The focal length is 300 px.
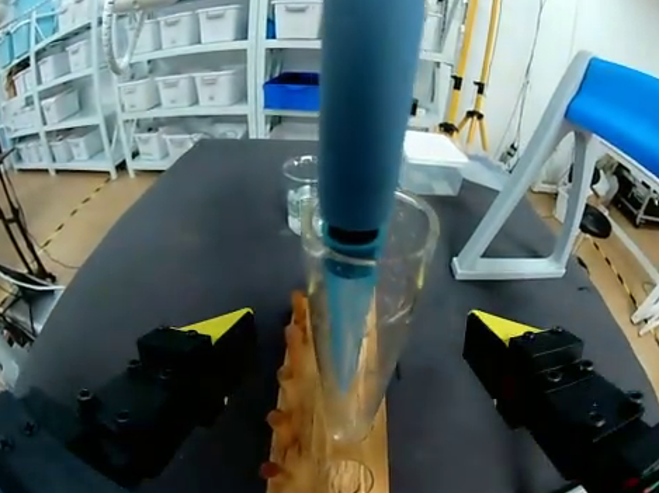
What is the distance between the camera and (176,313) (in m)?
0.27

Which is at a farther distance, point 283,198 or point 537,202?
point 537,202

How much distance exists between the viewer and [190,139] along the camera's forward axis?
174.6 cm

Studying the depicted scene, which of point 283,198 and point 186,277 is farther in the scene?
point 283,198

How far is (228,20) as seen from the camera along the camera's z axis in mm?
1305

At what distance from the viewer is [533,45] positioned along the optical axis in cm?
151.7

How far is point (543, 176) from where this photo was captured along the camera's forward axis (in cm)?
217.1

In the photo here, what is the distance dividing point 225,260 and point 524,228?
43.0 cm

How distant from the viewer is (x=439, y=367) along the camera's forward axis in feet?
0.76

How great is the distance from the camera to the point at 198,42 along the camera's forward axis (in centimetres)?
148.3

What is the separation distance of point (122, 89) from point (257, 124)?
113.6 cm

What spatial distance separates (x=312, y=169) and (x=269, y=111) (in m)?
1.48

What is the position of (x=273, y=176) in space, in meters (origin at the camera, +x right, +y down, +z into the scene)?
(-0.097, -0.117, 0.490)

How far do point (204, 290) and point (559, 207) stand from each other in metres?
2.33

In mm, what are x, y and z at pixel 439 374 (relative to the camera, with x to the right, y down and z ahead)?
(90, 113, 227)

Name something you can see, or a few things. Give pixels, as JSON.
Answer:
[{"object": "rack", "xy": [330, 474]}, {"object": "beaker", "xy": [304, 193]}, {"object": "clear test tube", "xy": [392, 263]}]

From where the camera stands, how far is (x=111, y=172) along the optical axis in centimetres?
197.9
